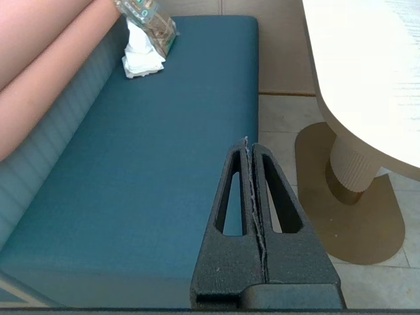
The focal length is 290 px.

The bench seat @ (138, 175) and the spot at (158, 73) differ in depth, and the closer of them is the bench seat @ (138, 175).
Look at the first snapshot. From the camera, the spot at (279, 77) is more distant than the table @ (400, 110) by 126.0 centimeters.
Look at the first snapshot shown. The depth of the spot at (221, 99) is 89.9 centimeters.
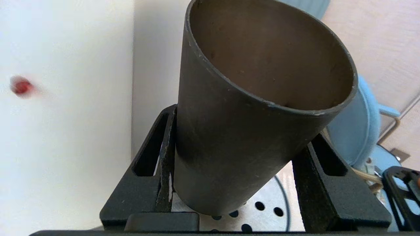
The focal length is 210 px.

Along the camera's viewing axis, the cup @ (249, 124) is 8.5 centimeters out.
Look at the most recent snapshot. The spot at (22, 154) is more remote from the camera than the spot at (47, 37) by 3.2 centimeters.
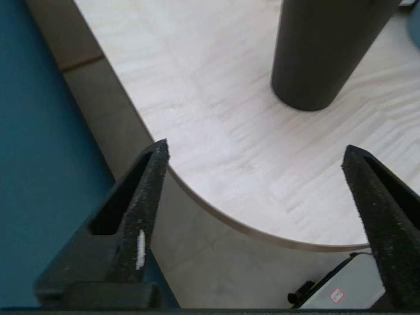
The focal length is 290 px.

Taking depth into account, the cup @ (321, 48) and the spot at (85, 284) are 19.3 centimeters apart.
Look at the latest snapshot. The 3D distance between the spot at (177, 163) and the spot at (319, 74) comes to 13.1 centimeters.
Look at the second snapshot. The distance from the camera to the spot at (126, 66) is 10.6 centimeters.
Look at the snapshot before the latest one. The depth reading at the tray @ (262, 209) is 18.4 centimeters.
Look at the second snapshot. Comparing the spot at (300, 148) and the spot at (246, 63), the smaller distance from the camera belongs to the spot at (300, 148).
